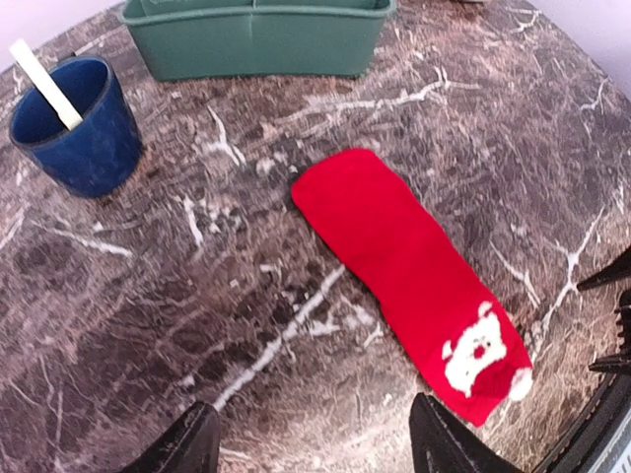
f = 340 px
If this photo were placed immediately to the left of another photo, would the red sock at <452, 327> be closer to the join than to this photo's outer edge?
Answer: yes
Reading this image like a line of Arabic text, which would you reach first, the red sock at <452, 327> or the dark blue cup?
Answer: the red sock
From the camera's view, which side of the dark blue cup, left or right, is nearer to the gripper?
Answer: right
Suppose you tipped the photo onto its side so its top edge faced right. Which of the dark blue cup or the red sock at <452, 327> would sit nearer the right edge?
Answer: the dark blue cup
